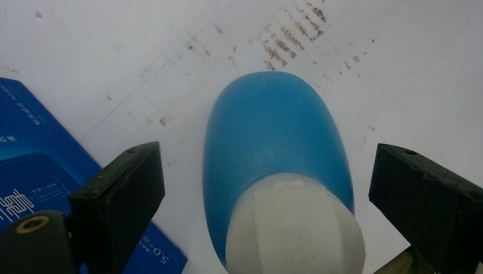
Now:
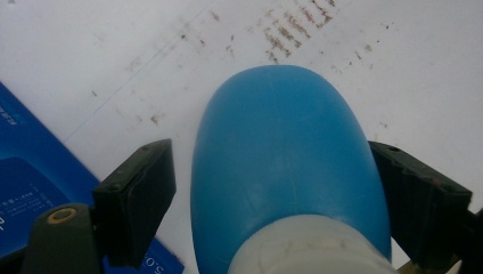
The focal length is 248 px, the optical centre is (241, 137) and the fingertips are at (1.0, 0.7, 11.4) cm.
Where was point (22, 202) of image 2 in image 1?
[47, 191]
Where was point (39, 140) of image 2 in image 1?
[59, 139]
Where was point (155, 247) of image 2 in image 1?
[160, 238]
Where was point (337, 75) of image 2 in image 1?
[329, 83]
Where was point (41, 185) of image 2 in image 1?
[62, 178]
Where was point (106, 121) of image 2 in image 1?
[119, 123]
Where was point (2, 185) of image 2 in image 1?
[31, 175]
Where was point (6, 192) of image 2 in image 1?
[34, 181]
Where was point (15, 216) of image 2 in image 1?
[42, 202]
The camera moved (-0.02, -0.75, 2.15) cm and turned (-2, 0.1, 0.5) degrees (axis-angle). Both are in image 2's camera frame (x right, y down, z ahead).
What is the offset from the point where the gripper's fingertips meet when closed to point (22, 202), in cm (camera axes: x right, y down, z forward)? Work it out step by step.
In image 1: (47, 191)
Lens distortion: small
Corrected for the turn = (47, 191) rotated by (2, -0.1, -0.5) degrees = (48, 184)
Shift in x = 48 - 22 = 26 px
Pixels from centre = 48 - 241 = -193 px
Depth = (focal length · move right - pixels from centre · move ahead) / shift = (248 · (-0.02) - (-193) · 2.15) / 26 = (-4.96 - (-414.95)) / 26 = 409.99 / 26 = 15.8 cm
Right of the camera ≈ -14.1 cm
Down from the camera ≈ 4.2 cm
From the fingertips = (right, down, depth) - fingertips = (-14.1, 4.2, 15.8) - (1.0, 0.7, 11.4) = (-15.1, 3.5, 4.4) cm
If I closed now, would that point be between the fingertips? no
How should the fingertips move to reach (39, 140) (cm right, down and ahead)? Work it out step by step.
In image 1: (59, 139)
Lens distortion: small
Corrected for the turn = (59, 139) rotated by (2, -0.1, -0.5) degrees = (58, 132)
Shift in x = 58 - 39 = 19 px
Pixels from centre = 58 - 241 = -183 px
Depth = (focal length · move right - pixels from centre · move ahead) / shift = (248 · (-0.02) - (-183) · 2.15) / 19 = (-4.96 - (-393.45)) / 19 = 388.49 / 19 = 20.4 cm
Right of the camera ≈ -16.9 cm
Down from the camera ≈ 0.3 cm
From the fingertips = (right, down, depth) - fingertips = (-16.9, 0.3, 20.4) - (1.0, 0.7, 11.4) = (-17.9, -0.4, 9.0) cm
If I closed now, would that point be between the fingertips? no
